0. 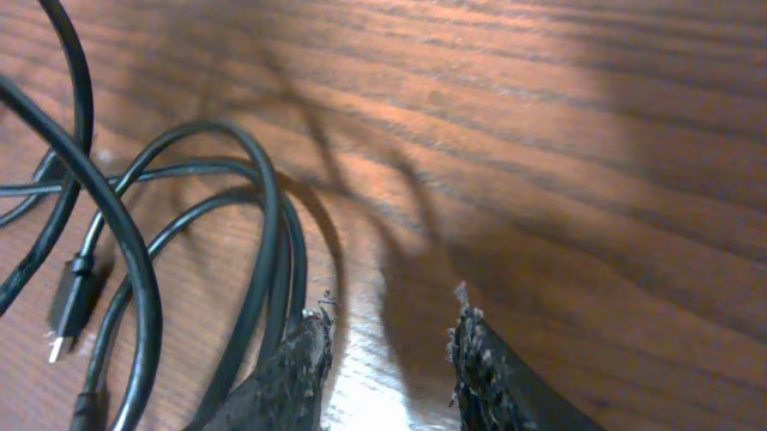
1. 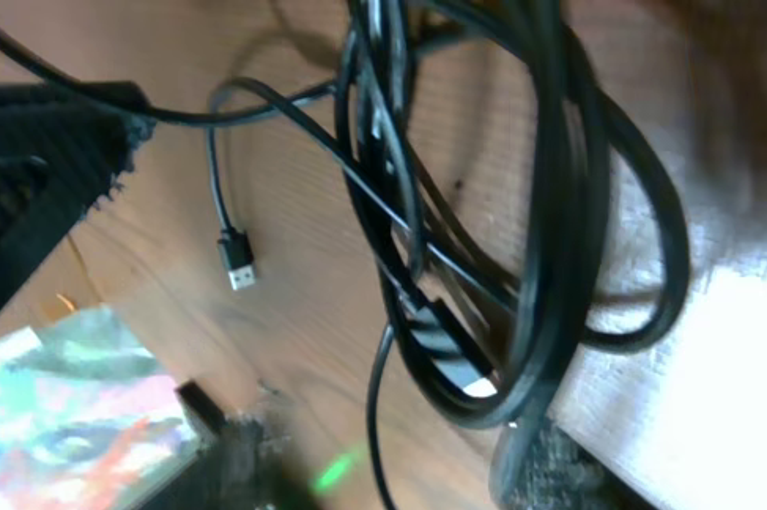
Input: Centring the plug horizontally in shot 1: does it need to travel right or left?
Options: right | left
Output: right
